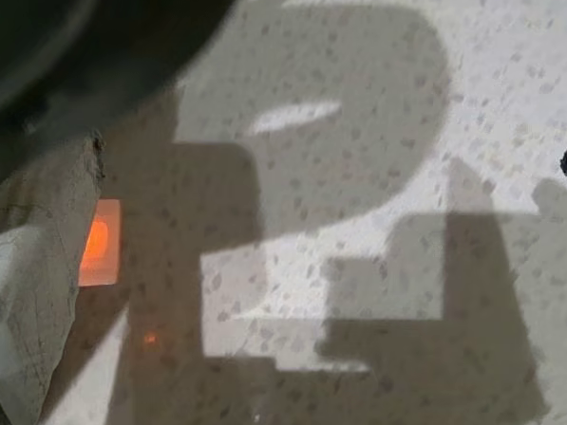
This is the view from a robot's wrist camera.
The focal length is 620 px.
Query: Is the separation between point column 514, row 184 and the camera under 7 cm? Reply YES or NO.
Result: NO
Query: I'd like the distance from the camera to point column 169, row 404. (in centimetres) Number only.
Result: 15
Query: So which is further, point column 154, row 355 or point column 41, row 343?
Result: point column 154, row 355
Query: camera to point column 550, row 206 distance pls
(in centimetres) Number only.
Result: 17
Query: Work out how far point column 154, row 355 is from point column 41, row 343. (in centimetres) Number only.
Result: 5
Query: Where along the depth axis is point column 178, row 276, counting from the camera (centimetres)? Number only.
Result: 16
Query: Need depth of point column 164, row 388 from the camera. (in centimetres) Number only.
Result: 15
